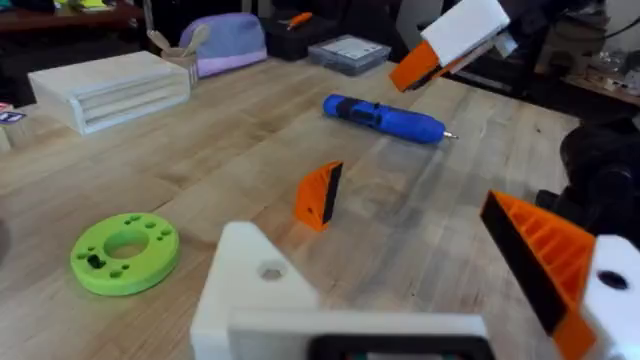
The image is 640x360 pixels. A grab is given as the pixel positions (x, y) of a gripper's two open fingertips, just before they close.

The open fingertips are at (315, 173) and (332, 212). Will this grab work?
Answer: Yes

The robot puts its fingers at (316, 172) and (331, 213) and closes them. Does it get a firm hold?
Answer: Yes

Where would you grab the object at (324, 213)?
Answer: [[299, 177], [342, 199]]

